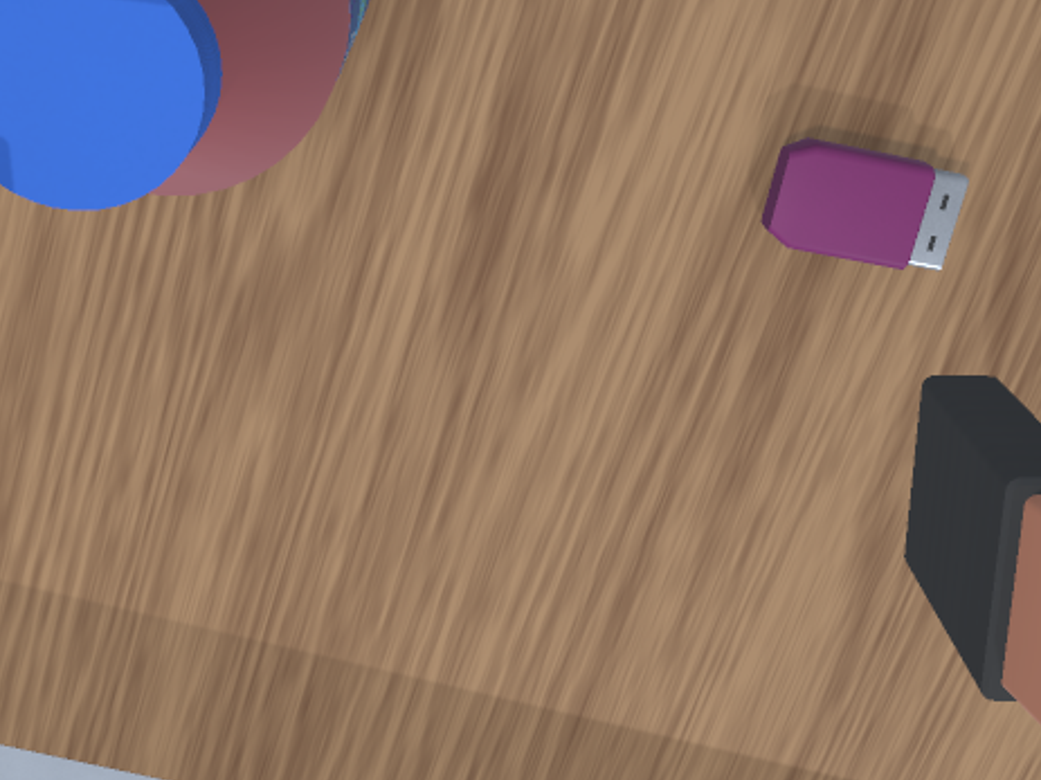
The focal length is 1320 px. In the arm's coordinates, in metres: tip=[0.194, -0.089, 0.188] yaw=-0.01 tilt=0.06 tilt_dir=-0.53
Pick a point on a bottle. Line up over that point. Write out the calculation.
Bottle: at (131, 46)
Spot straight below the gripper: (429, 111)
Error right in the picture ≈ -0.032 m
Error up in the picture ≈ 0.043 m
Picture right, in the arm's axes = (cos(yaw), sin(yaw)) = (cos(-0.01), sin(-0.01)) = (1.000, -0.010)
Picture up, in the arm's axes = (-sin(yaw), cos(yaw)) = (0.010, 1.000)
Move = error right · picture right + error up · picture up = -0.032 · (1.000, -0.010) + 0.043 · (0.010, 1.000) = (-0.032, 0.043) m
Goal = tip + move = (0.194, -0.089) + (-0.032, 0.043) = (0.162, -0.046) m
Distance to move = √((-0.032)² + 0.043²) = 0.054 m
Already lined up (within 0.02 m)? 0.054 ≥ 0.02, so no
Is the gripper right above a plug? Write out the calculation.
Plug: at (862, 205)
Spot straight below the gripper: (429, 111)
Error right in the picture ≈ 0.108 m
Error up in the picture ≈ -0.022 m
Picture right, in the arm's axes = (cos(yaw), sin(yaw)) = (cos(-0.01), sin(-0.01)) = (1.000, -0.010)
Picture up, in the arm's axes = (-sin(yaw), cos(yaw)) = (0.010, 1.000)
Move = error right · picture right + error up · picture up = 0.108 · (1.000, -0.010) + (-0.022) · (0.010, 1.000) = (0.108, -0.023) m
Goal = tip + move = (0.194, -0.089) + (0.108, -0.023) = (0.302, -0.112) m
Distance to move = √(0.108² + (-0.023)²) = 0.110 m
Lined up (within 0.02 m)? 0.110 ≥ 0.02, so no
